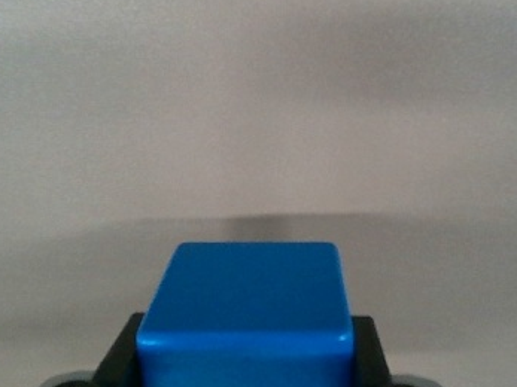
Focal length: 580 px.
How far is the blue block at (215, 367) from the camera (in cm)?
13.4
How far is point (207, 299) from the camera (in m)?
0.146
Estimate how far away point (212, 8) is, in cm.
19.0
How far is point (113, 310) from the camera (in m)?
0.217
